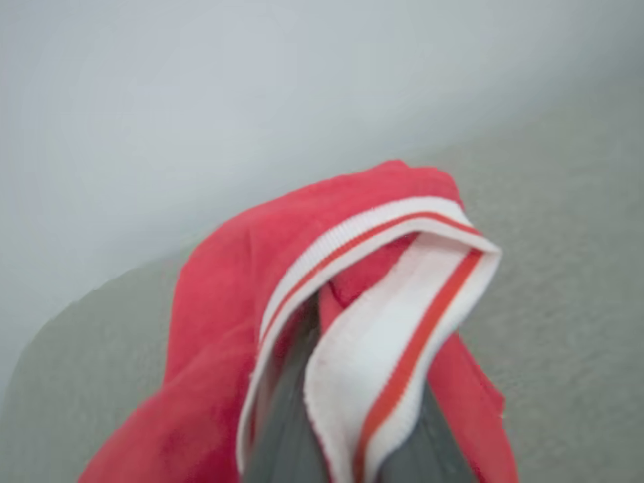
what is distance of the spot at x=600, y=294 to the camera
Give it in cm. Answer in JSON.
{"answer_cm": 18.6}
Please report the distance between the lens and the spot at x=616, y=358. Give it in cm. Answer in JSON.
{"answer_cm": 16.4}
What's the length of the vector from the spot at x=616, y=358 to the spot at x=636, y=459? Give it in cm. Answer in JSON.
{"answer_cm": 4.8}
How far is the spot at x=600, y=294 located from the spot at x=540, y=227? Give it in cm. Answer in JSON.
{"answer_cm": 6.1}
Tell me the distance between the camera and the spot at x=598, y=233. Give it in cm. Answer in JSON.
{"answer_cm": 21.0}
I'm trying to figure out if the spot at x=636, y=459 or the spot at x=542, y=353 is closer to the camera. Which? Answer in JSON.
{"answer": "spot at x=636, y=459"}
